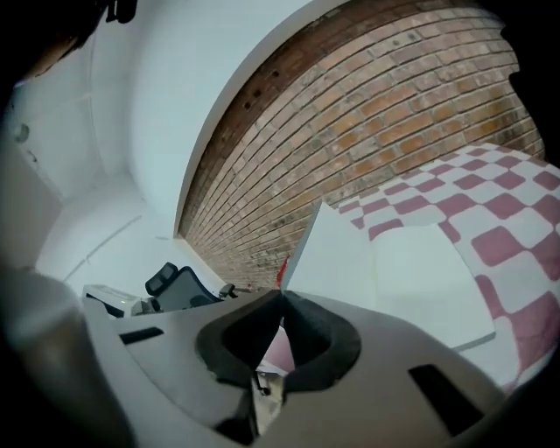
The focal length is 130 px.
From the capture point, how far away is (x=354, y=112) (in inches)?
13.77

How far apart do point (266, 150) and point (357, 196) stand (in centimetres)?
46.3

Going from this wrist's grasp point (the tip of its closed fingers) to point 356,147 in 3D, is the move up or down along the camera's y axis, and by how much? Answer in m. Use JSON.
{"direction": "up", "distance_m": 0.342}

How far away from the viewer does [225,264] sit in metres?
1.641

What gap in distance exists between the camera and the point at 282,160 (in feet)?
1.898

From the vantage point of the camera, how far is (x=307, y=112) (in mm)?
418

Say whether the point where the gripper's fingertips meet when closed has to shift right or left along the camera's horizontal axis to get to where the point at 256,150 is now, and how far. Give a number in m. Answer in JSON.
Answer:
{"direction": "left", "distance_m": 0.117}

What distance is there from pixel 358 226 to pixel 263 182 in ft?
1.698

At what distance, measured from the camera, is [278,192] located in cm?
68.5

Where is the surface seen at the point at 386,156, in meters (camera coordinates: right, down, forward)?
(0.385, -0.252, 0.380)

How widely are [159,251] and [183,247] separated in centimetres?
40.8

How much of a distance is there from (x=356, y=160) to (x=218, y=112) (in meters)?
0.642

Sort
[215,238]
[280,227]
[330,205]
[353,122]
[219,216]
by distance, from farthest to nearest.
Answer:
[215,238] > [219,216] > [280,227] > [330,205] > [353,122]

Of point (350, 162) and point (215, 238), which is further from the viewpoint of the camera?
point (215, 238)

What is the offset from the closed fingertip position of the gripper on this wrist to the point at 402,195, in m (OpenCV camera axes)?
(0.364, -0.139, 0.201)

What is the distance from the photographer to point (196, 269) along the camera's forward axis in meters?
2.002

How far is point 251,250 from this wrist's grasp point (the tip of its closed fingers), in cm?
106.1

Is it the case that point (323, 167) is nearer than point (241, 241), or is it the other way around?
point (323, 167)

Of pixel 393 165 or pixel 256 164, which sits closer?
pixel 393 165

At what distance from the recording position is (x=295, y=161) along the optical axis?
1.818ft

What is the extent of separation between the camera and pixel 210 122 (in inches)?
19.51

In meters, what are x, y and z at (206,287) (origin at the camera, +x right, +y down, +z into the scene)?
(-1.304, 1.101, 2.002)

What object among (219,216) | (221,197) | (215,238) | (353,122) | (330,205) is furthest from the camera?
(215,238)

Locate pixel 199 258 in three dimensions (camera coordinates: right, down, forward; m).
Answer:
(-1.468, 0.608, 2.090)

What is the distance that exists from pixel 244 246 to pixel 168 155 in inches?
37.70

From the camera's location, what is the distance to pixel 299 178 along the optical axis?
0.592 metres

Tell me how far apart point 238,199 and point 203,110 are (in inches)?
21.55
